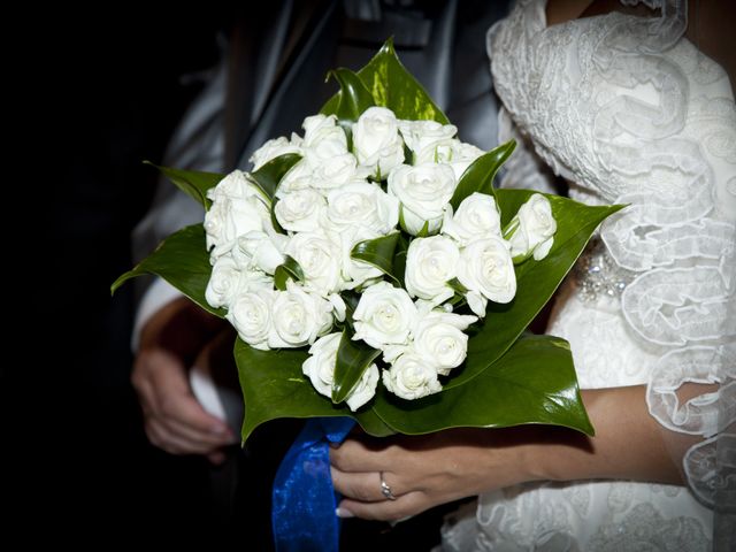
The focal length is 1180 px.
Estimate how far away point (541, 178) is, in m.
1.124
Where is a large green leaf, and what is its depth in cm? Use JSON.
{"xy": [500, 395], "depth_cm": 85.4}
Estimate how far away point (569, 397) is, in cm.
83.7
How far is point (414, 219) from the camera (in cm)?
85.2
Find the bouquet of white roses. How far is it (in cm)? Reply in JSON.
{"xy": [382, 270], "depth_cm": 83.6}
